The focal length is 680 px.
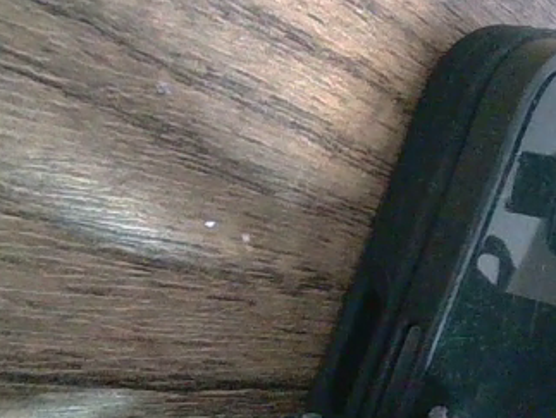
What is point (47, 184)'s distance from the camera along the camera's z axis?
0.229 feet

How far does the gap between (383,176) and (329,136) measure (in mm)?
13

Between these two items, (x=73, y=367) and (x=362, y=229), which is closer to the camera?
(x=73, y=367)

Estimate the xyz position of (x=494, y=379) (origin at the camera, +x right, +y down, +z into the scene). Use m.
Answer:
(0.032, 0.025, 0.095)

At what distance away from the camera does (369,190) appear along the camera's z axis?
97 mm

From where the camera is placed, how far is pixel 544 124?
8.4 centimetres

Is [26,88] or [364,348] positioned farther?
[364,348]

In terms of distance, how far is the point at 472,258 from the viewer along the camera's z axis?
8.5 centimetres

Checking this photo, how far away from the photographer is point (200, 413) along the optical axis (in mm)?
92

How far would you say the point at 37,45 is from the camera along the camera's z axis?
0.065 meters

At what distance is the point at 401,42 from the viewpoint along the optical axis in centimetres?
9.1

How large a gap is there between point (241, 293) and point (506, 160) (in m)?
0.038

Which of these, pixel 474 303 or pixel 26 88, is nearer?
pixel 26 88

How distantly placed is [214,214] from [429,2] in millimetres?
42

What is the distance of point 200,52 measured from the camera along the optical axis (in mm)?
74

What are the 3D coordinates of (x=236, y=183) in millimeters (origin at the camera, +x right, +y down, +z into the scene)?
(-5, -3, 83)

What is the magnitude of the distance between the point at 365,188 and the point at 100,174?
0.039 meters

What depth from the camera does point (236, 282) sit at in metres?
0.088

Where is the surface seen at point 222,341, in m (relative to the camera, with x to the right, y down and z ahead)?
(-0.007, 0.017, 0.090)

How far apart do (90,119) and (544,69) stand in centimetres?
5.4

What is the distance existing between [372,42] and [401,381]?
45mm
